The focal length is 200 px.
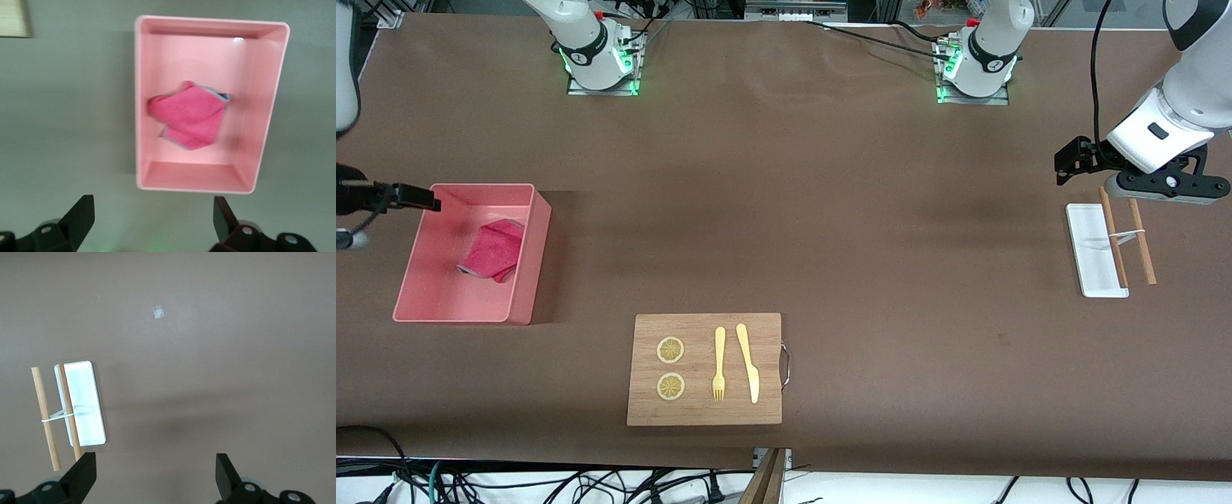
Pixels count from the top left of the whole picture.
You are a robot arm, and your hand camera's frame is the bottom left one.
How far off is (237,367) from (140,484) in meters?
0.436

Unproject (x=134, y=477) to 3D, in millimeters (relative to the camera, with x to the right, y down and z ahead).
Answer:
(-104, 287, 595)

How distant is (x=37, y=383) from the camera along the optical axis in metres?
0.434

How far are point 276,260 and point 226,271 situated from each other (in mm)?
120

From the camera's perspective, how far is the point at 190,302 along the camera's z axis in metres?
0.514

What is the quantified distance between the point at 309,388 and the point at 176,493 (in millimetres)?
469

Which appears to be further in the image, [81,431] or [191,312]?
[81,431]

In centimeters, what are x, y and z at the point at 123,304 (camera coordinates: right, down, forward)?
(-11.9, -19.7, 52.5)

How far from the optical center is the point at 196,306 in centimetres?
51.4

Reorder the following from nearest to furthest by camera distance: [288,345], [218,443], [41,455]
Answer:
1. [288,345]
2. [218,443]
3. [41,455]

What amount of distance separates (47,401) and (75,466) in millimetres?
536

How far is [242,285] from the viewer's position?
50.0 centimetres

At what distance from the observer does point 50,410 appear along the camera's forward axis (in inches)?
22.90

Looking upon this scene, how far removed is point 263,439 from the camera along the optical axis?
0.553 meters

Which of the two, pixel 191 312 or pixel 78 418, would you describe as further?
pixel 78 418

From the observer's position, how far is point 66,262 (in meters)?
0.518

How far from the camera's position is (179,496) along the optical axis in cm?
59.5

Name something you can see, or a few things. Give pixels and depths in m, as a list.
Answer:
- white tray [84,404]: 0.568 m
- banded wooden sticks [44,417]: 0.439 m
